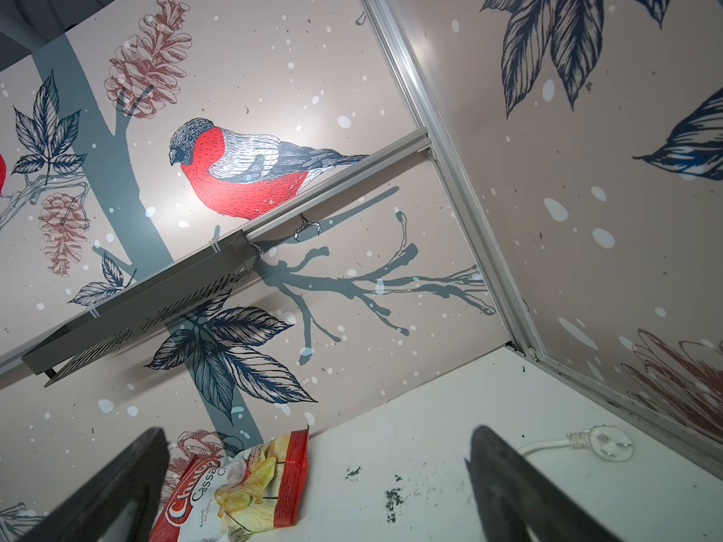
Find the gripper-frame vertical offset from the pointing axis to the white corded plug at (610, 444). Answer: down 21.1 centimeters
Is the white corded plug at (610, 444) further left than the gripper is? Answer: nope
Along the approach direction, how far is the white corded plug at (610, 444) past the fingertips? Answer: about 14.1 centimeters
